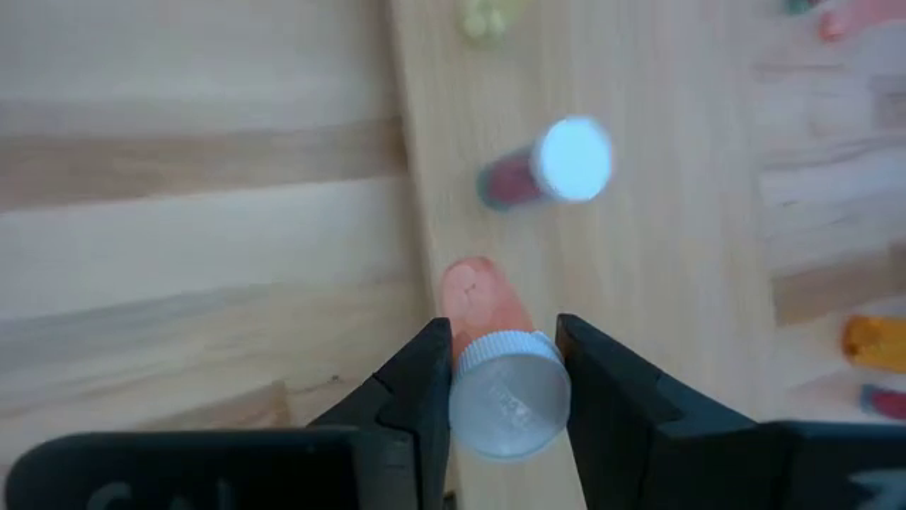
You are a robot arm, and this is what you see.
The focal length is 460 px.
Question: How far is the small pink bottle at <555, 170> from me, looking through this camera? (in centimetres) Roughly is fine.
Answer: About 14 cm

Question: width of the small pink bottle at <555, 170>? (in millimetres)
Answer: About 21 mm

